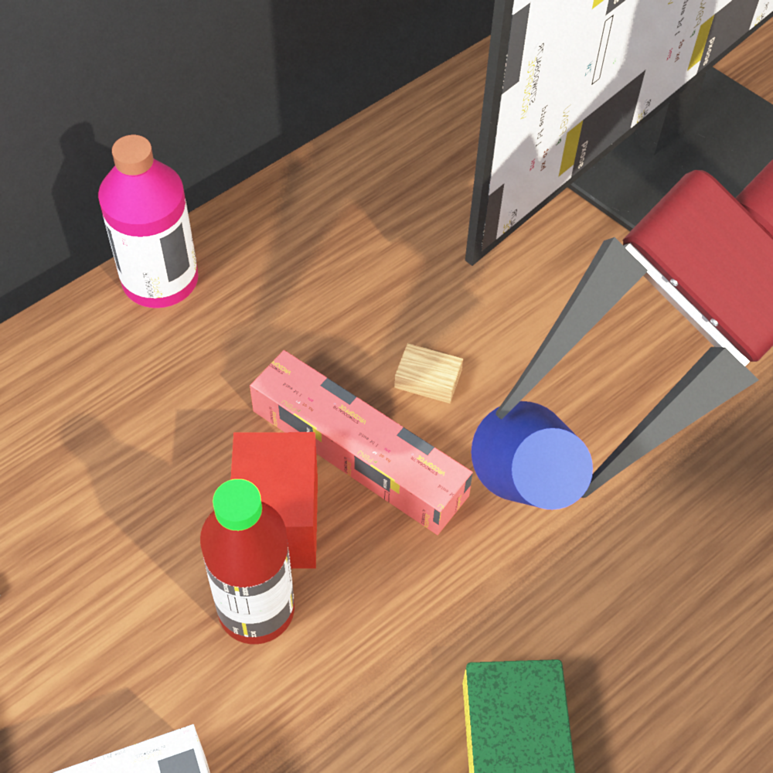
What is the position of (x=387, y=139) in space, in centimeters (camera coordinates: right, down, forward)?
(0.1, -23.6, 119.9)

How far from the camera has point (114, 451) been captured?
101.2cm

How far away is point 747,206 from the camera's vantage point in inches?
29.31

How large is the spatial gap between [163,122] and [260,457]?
37.4cm

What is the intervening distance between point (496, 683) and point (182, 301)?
438 mm

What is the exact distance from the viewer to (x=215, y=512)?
0.80 meters

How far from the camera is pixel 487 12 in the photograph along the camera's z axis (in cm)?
136.2

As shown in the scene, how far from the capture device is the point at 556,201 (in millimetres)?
1162

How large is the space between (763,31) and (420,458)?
642 mm

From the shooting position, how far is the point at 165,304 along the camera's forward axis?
1.08m

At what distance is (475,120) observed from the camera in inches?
47.83

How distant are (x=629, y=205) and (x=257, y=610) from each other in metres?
0.53

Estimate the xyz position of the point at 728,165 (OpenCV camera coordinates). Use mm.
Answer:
(321, -207, 1176)

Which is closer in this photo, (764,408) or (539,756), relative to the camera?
(539,756)

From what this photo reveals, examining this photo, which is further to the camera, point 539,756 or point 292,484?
point 292,484

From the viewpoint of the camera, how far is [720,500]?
99.8cm

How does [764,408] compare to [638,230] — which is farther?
[764,408]

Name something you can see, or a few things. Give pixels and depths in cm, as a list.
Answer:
- box [362,441]: 97.3 cm
